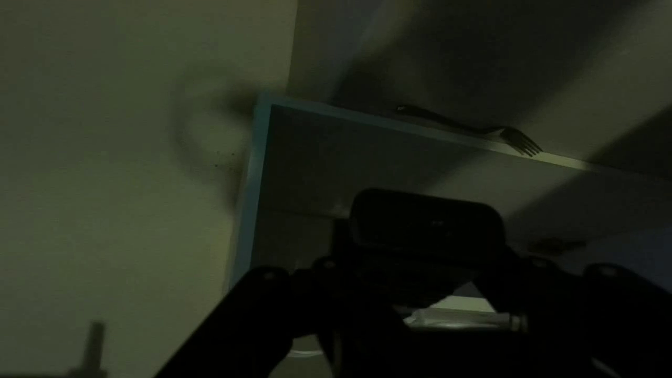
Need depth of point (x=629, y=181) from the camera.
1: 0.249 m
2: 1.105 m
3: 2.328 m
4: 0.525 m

4

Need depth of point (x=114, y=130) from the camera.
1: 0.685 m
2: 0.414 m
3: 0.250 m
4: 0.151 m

1

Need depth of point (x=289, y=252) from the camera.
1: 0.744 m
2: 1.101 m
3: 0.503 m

1

